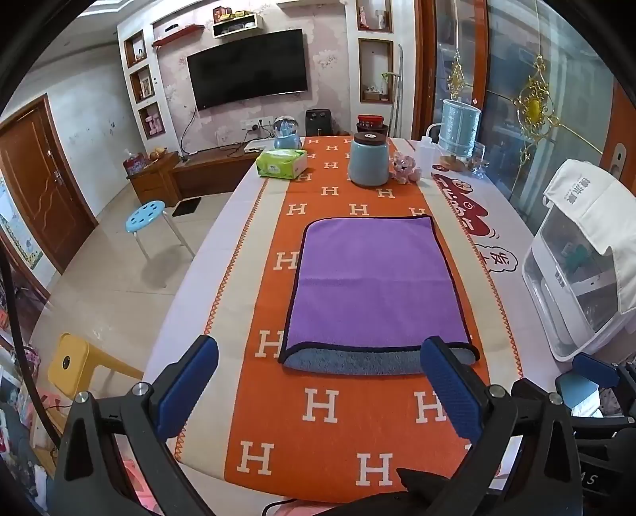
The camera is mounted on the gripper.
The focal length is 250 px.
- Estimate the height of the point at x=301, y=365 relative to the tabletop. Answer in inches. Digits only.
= 0.6
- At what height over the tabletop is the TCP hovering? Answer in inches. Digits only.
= 8.7
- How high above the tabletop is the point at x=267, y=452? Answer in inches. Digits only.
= 0.0
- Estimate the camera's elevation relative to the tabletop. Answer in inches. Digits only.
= 13.4
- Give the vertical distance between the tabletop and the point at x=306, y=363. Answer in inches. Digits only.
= 0.7
